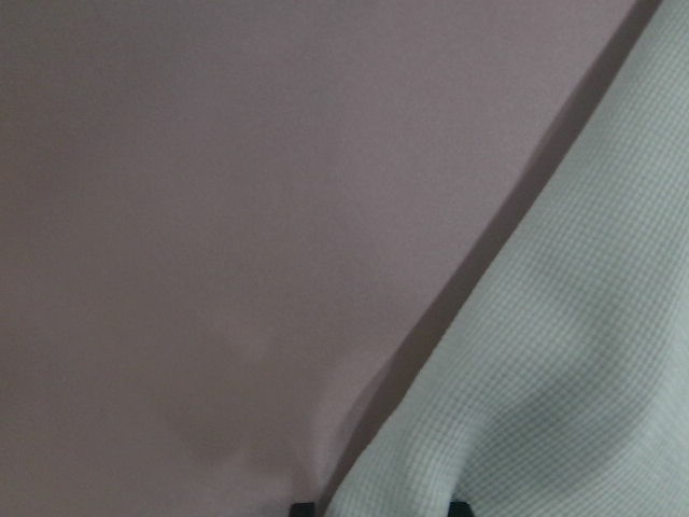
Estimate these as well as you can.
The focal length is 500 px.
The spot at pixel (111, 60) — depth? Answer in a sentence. The distance from the camera to the spot at pixel (111, 60) is 15.4 centimeters.
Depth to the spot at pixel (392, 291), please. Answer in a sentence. The camera is separated from the spot at pixel (392, 291) by 16.0 centimeters.
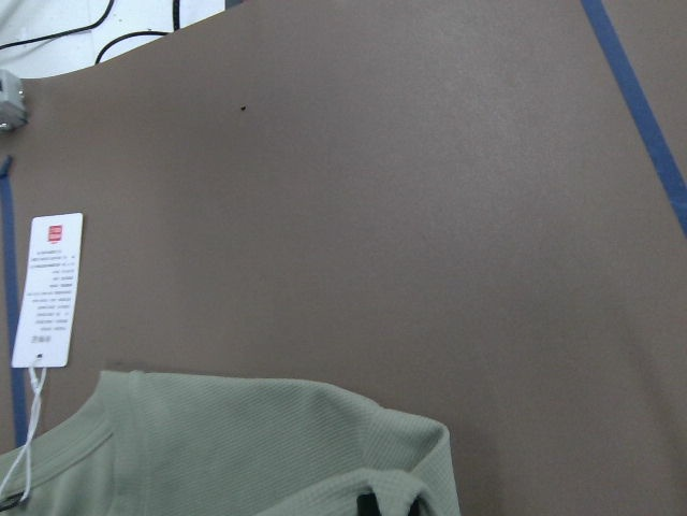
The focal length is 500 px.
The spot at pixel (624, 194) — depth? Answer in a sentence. The distance from the camera to the spot at pixel (624, 194) is 25.8 centimeters.
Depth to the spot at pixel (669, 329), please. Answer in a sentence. The camera is separated from the spot at pixel (669, 329) by 24.0 centimeters.
